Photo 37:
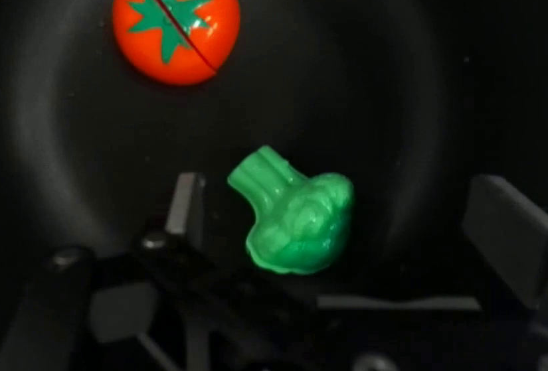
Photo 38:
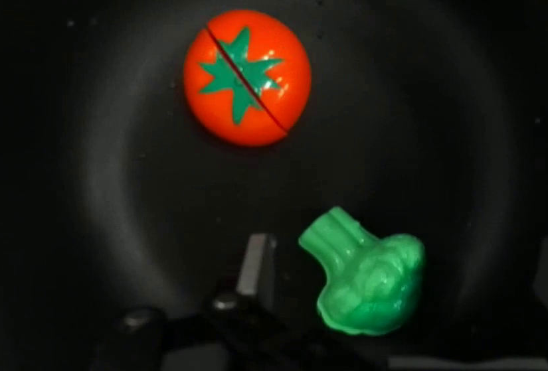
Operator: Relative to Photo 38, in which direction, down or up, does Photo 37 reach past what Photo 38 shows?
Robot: Down.
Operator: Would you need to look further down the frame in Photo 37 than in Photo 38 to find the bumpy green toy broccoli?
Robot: No.
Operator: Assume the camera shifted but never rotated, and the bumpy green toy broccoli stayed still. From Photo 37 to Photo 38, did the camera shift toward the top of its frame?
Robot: Yes.
